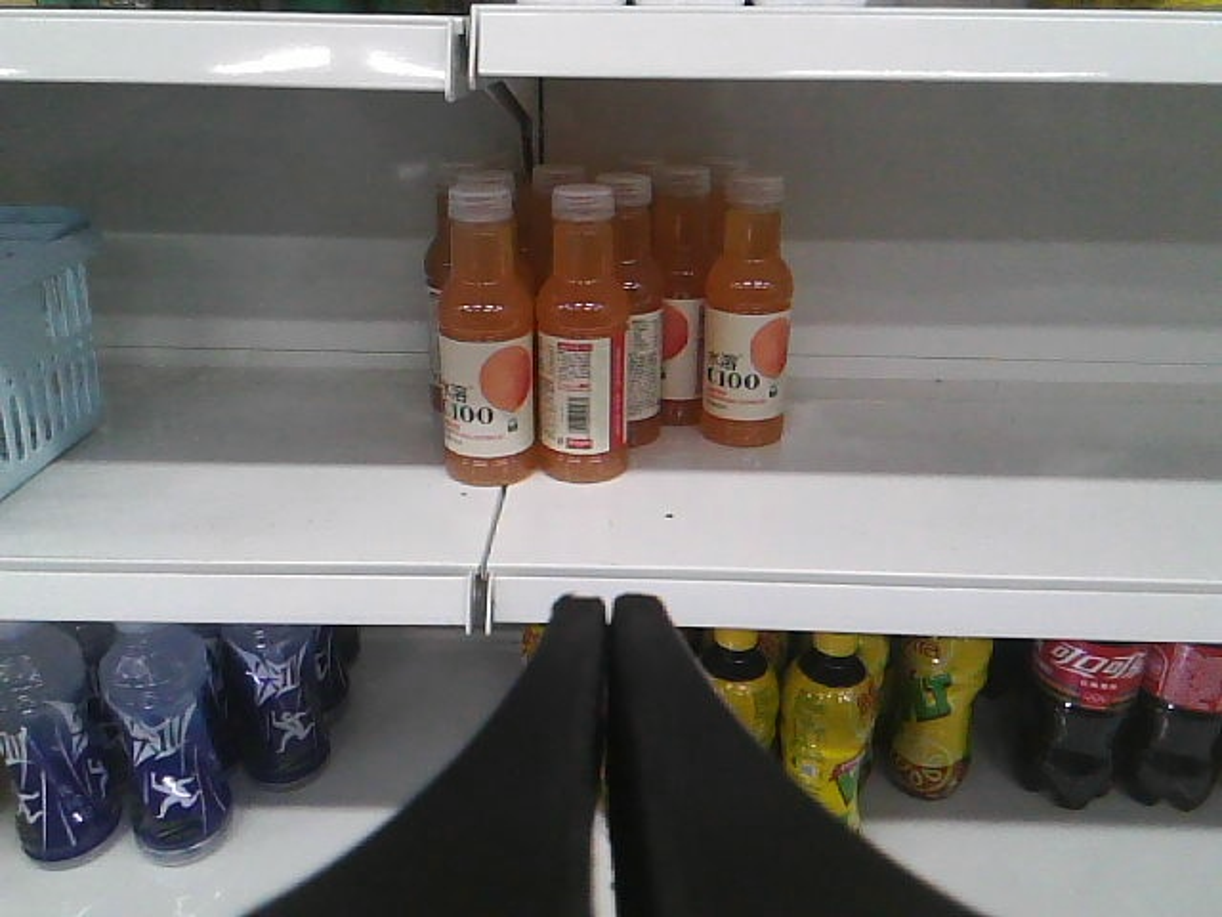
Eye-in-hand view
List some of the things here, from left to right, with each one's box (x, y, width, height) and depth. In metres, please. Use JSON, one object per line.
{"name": "light blue plastic basket", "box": [0, 206, 101, 295], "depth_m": 0.651}
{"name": "dark blue bottle", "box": [0, 623, 120, 242], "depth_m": 0.697}
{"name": "dark blue bottle", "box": [101, 625, 130, 239], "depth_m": 0.662}
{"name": "dark blue bottle", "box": [191, 625, 48, 145], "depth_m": 0.731}
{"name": "dark blue bottle", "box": [221, 625, 109, 164], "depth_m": 0.757}
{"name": "dark blue bottle", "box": [313, 625, 36, 93], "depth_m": 0.831}
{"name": "orange sauce bottle", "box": [424, 162, 55, 249], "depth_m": 0.715}
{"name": "orange sauce bottle", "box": [439, 181, 98, 304], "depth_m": 0.605}
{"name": "orange sauce bottle", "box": [527, 164, 57, 121], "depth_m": 0.670}
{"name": "orange sauce bottle", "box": [537, 183, 93, 300], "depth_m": 0.613}
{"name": "orange sauce bottle", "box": [598, 172, 65, 275], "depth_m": 0.650}
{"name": "orange sauce bottle", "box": [653, 166, 57, 260], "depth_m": 0.701}
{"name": "orange sauce bottle", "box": [701, 174, 91, 273], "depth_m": 0.674}
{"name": "yellow bottle", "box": [701, 629, 78, 120], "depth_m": 0.666}
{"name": "orange sauce bottle", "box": [703, 157, 44, 105], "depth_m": 0.719}
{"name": "yellow bottle", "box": [781, 632, 93, 197], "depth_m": 0.660}
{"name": "yellow bottle", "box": [888, 636, 105, 163], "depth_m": 0.736}
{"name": "cola bottle", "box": [1020, 640, 126, 170], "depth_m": 0.732}
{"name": "cola bottle", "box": [1121, 644, 101, 166], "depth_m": 0.739}

